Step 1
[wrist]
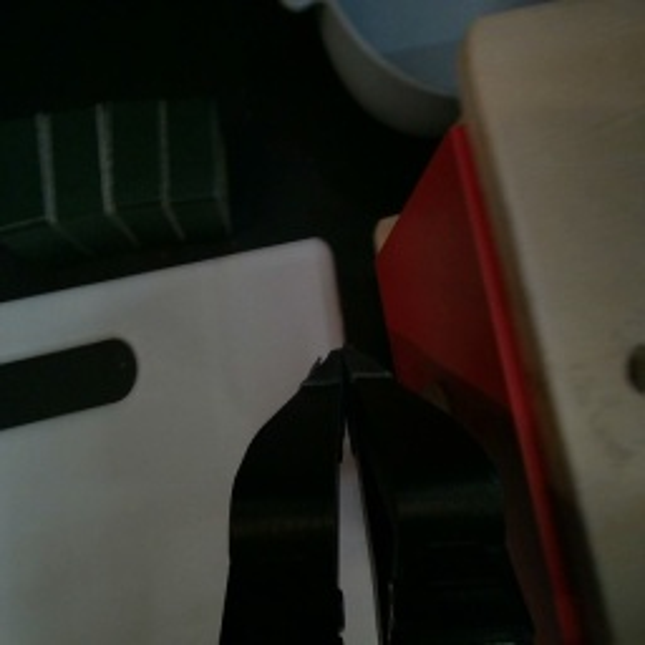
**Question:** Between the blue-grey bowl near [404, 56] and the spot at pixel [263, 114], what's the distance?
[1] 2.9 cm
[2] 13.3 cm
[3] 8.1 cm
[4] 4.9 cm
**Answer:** 3

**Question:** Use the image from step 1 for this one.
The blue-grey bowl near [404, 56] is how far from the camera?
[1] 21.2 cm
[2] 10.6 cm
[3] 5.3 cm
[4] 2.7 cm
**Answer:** 1

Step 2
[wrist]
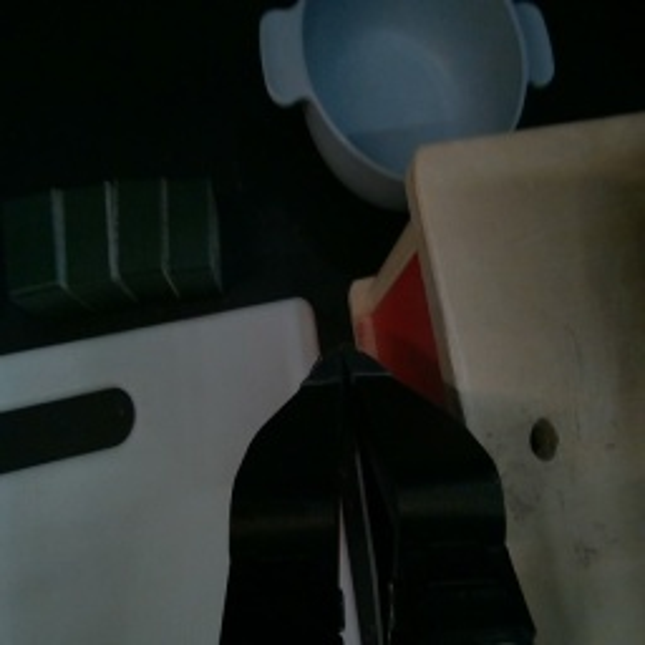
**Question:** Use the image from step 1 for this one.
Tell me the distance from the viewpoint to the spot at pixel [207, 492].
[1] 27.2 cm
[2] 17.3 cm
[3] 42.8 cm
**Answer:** 2

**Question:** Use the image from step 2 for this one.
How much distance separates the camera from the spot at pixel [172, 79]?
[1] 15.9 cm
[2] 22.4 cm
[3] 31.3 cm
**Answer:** 2

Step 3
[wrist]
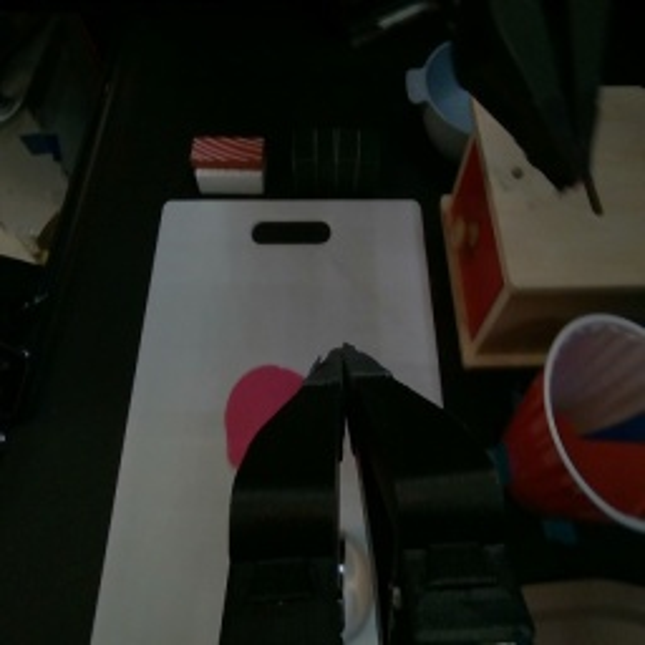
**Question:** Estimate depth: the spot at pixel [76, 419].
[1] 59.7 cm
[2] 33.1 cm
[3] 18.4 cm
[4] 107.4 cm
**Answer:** 2

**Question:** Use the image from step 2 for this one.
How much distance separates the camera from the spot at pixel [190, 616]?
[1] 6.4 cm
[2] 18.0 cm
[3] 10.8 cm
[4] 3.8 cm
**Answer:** 2

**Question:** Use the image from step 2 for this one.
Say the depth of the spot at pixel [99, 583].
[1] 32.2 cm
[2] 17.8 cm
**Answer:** 2

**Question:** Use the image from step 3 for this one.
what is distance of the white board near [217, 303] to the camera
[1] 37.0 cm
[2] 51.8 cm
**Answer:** 1

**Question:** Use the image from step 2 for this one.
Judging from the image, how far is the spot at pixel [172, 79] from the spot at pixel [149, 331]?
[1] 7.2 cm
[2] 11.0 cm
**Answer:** 2

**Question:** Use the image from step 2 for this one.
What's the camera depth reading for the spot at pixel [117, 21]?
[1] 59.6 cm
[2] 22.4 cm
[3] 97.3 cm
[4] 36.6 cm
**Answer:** 2

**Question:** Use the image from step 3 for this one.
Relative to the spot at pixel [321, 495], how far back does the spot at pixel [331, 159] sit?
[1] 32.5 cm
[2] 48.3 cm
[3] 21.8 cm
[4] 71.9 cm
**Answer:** 1

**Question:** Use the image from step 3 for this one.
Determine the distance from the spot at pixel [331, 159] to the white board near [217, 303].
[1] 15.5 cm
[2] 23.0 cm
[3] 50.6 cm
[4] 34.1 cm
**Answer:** 1

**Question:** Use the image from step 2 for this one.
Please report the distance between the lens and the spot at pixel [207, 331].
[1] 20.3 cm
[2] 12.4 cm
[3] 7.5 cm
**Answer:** 1

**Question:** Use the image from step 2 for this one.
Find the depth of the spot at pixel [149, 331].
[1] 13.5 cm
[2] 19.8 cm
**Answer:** 2

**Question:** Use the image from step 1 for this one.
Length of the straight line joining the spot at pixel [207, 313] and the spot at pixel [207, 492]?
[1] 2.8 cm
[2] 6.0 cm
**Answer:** 2

